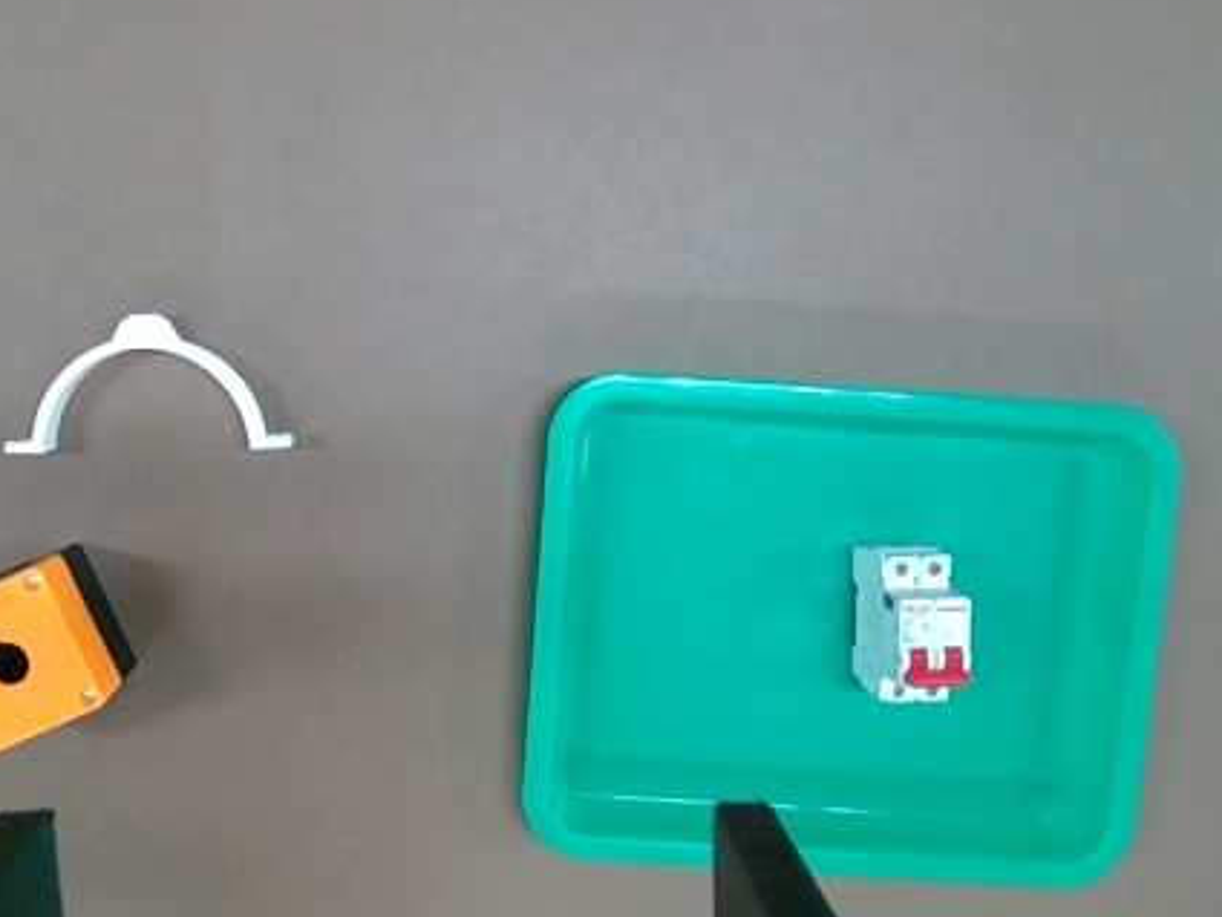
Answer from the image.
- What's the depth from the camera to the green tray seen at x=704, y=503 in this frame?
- About 60.6 cm from the camera.
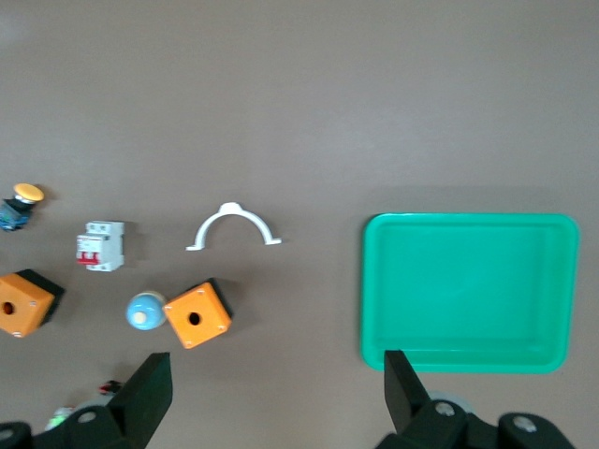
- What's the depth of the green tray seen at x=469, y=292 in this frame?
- About 60.1 cm from the camera.
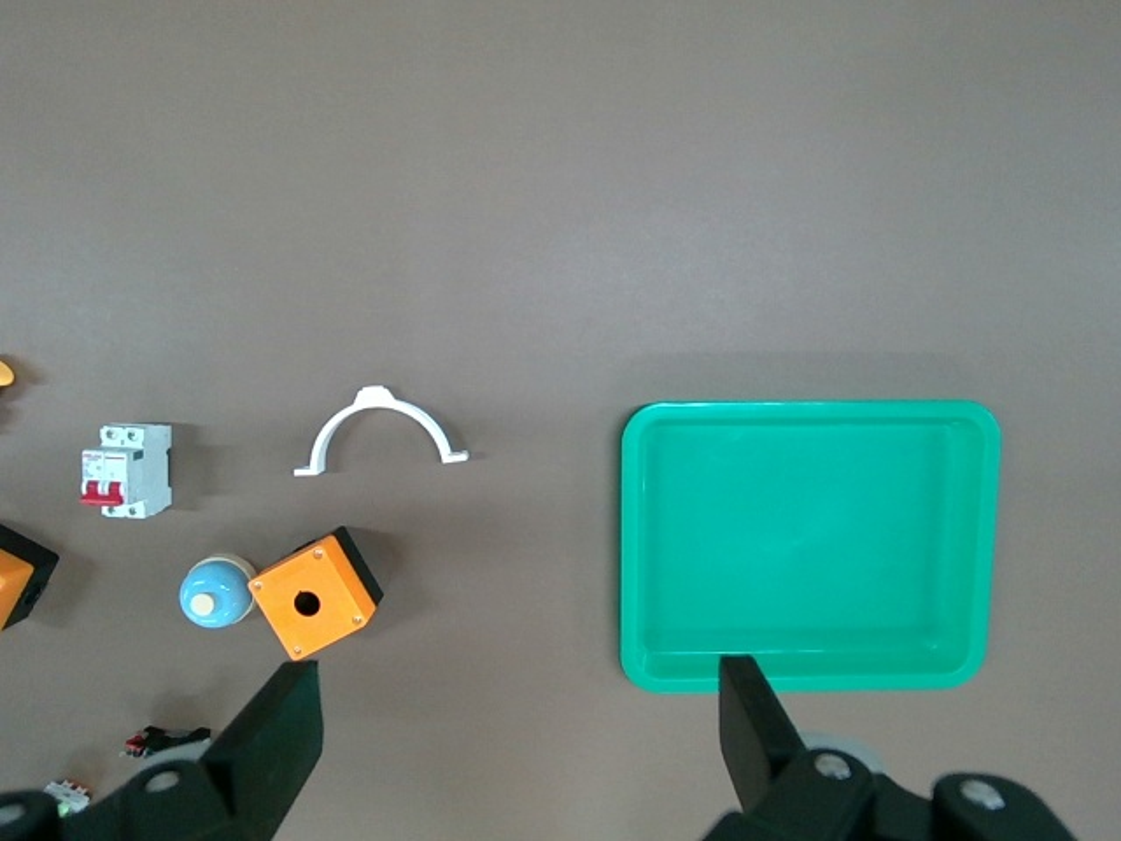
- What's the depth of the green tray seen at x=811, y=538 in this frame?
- About 62.0 cm from the camera.
